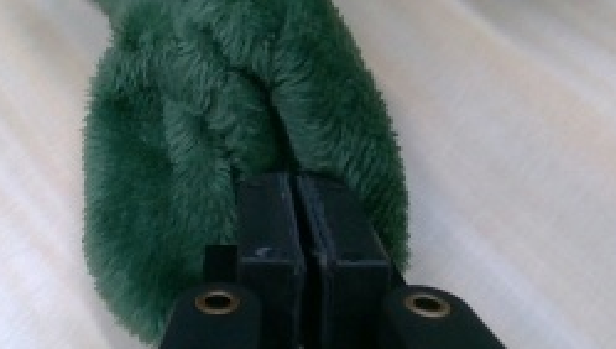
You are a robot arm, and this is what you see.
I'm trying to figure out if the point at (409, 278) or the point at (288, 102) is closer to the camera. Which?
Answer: point at (288, 102)
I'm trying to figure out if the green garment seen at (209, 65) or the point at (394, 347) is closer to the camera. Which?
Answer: point at (394, 347)
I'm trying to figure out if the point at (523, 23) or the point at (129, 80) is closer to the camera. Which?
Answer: point at (129, 80)
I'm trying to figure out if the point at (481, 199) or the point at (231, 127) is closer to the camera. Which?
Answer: point at (231, 127)
